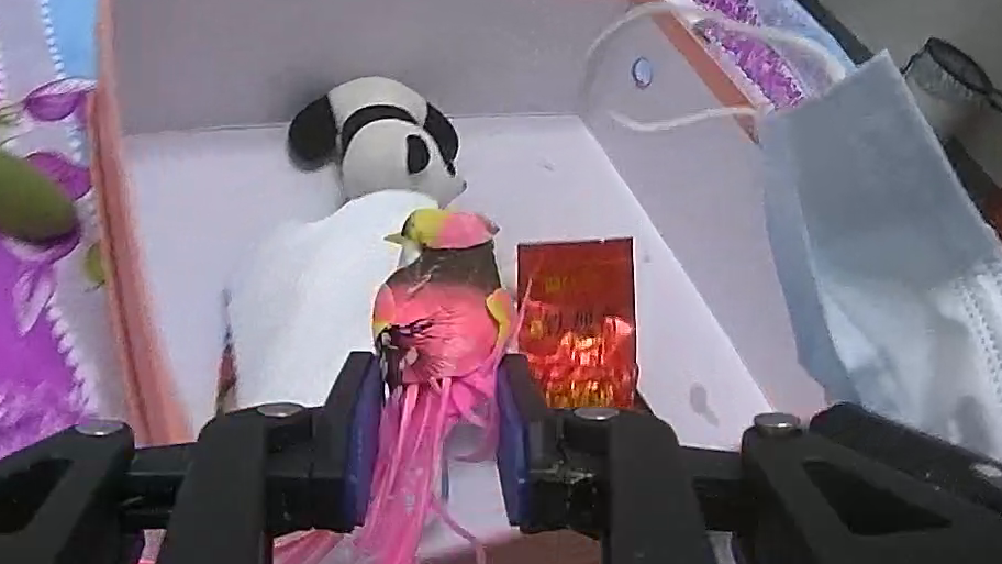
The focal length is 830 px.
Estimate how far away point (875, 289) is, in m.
0.17
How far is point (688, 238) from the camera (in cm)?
49.6
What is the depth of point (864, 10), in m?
2.15
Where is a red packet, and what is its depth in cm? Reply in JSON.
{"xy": [578, 288], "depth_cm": 37.3}
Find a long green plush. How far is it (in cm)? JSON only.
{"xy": [15, 203], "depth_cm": 37.4}
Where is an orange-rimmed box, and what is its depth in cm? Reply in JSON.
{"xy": [211, 50], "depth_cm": 41.6}
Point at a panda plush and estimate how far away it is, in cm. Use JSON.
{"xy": [388, 140], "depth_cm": 42.0}
